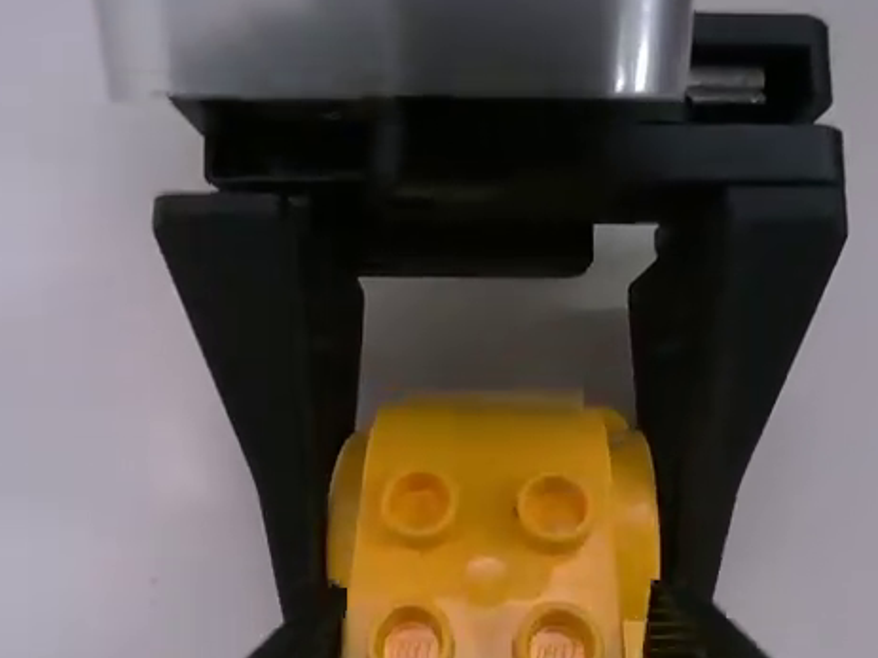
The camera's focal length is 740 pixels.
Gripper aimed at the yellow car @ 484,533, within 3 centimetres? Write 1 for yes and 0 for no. 1
